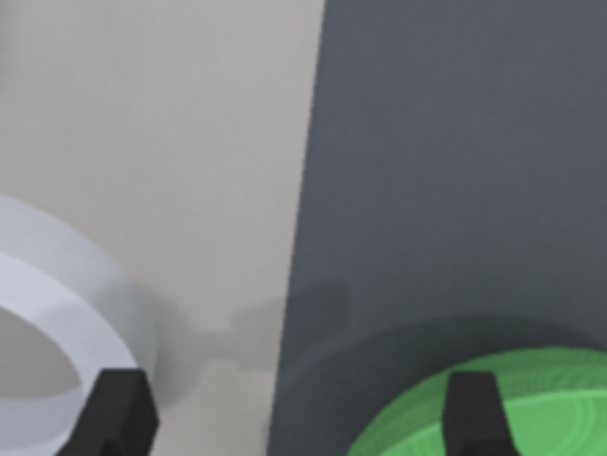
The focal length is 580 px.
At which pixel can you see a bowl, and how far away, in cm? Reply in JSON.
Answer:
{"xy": [586, 454], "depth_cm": 23.7}

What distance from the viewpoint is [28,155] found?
0.571ft

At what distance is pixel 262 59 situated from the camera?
15.9cm

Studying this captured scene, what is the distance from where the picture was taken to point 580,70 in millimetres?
158

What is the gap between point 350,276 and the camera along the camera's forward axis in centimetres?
19.4

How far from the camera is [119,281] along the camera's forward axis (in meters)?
0.19
